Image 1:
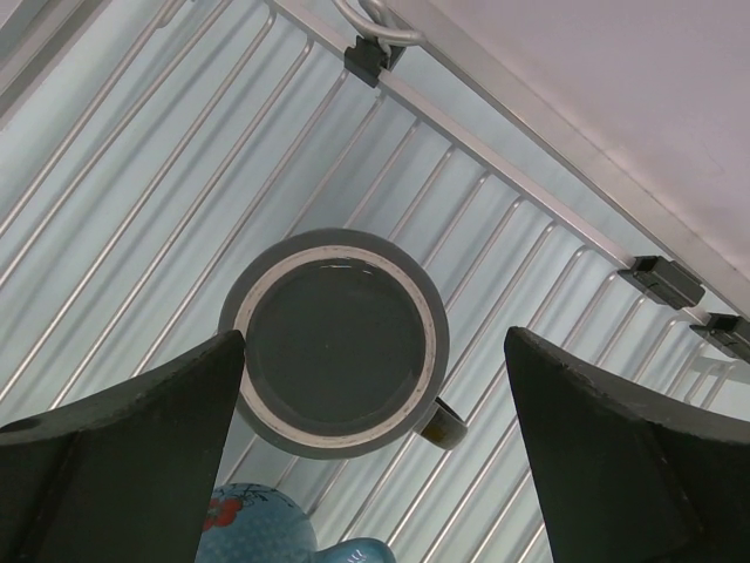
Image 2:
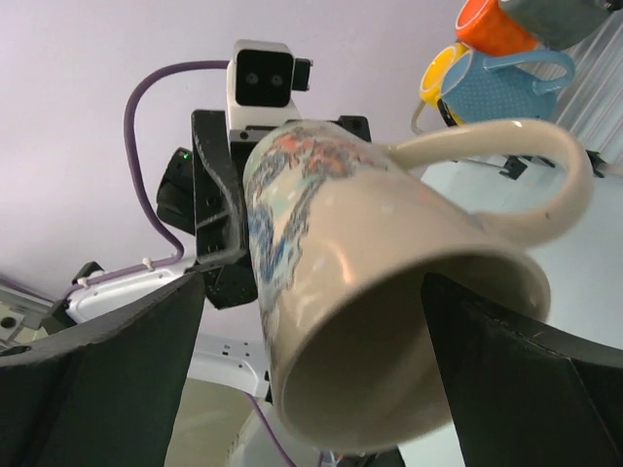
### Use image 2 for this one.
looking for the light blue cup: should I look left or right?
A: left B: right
B

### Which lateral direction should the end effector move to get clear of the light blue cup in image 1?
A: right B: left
A

